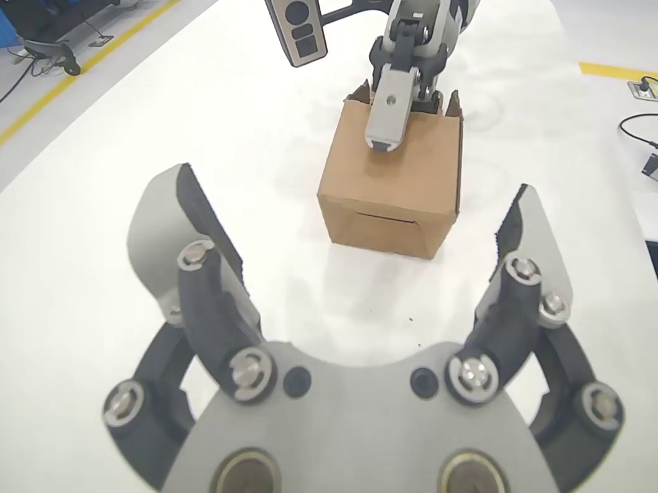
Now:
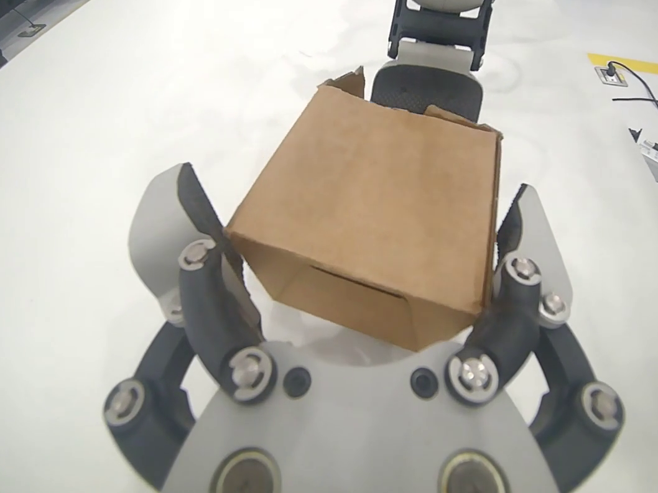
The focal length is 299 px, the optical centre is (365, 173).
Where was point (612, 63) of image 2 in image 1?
[646, 78]
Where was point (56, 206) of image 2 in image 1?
hidden
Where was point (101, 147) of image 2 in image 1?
[206, 141]
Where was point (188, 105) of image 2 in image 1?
[264, 114]
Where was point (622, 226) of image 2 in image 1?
[583, 212]
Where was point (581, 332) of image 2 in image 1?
hidden
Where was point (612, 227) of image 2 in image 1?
[575, 212]
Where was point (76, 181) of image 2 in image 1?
[192, 163]
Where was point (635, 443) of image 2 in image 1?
hidden
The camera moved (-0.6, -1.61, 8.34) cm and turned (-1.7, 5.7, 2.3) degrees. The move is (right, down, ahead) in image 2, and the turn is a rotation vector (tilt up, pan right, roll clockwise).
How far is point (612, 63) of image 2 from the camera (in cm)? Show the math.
In image 1: (646, 78)
Lens distortion: too large to triangulate
Depth ≈ 136.6 cm
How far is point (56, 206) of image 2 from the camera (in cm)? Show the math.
In image 1: hidden, so can't triangulate
Depth ≈ 17.9 cm
